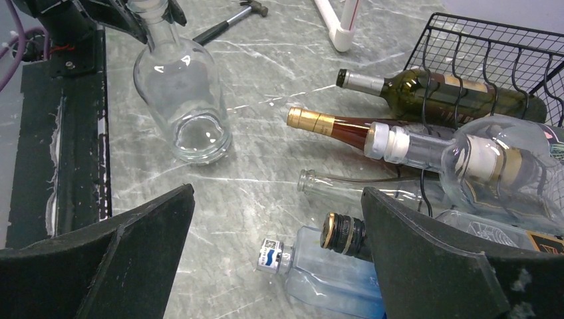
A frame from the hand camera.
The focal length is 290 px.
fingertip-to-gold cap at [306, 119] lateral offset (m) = right 0.031
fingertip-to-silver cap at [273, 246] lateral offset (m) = left 0.009
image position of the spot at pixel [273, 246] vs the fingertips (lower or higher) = lower
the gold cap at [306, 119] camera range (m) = 0.389
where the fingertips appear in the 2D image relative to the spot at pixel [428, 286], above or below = above
